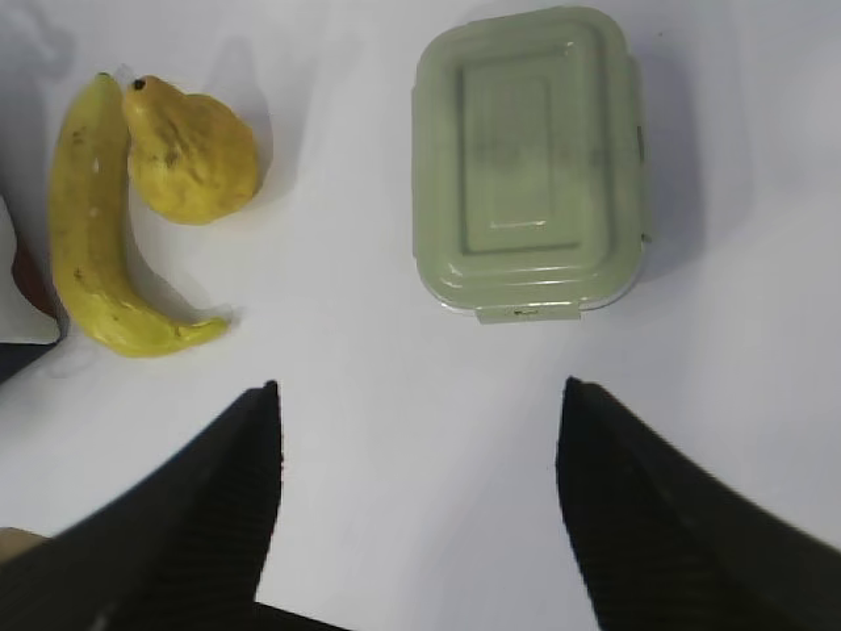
Query: Which way should the banana slide to get closer to the centre of the photo, left or right?
Result: Right.
Query: Would the banana appear on the left or right if this photo were shown unmirrored?
Result: Left.
